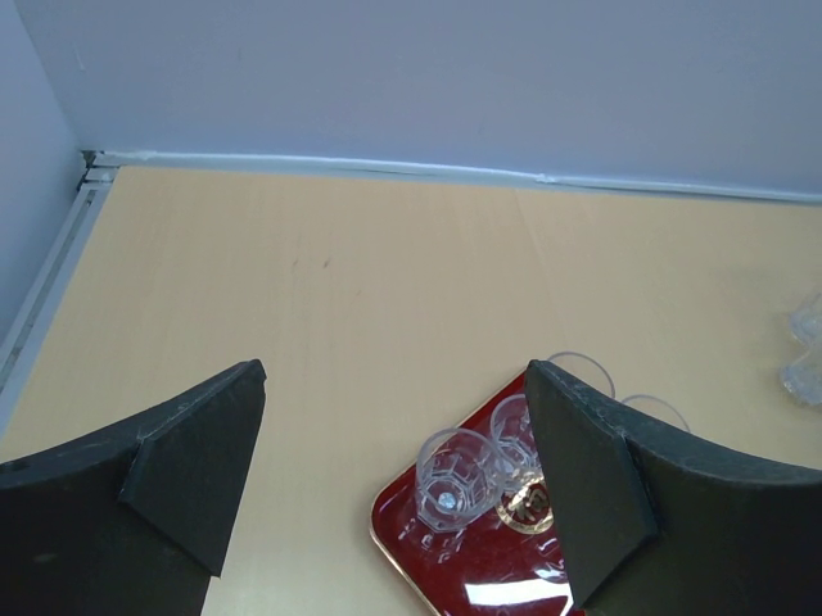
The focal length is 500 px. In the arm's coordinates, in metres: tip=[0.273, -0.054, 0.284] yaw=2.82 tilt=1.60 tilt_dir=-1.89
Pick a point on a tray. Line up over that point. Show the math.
Tray: at (501, 567)
Where the gripper would land: (356, 586)
Error right in the picture ≈ 0.108 m
Error up in the picture ≈ 0.015 m
Picture right, in the arm's axes = (cos(yaw), sin(yaw)) = (cos(2.82), sin(2.82)) = (-0.949, 0.316)
Picture up, in the arm's axes = (-sin(yaw), cos(yaw)) = (-0.316, -0.949)
Move = error right * picture right + error up * picture up = 0.108 * (-0.949, 0.316) + 0.015 * (-0.316, -0.949) = (-0.107, 0.020) m
Target = tip + move = (0.273, -0.054) + (-0.107, 0.020) = (0.166, -0.034) m
Length of the move = sqrt((-0.107)^2 + 0.020^2) = 0.109 m
Lined up before the move (within 0.02 m)? 0.109 >= 0.02, so no
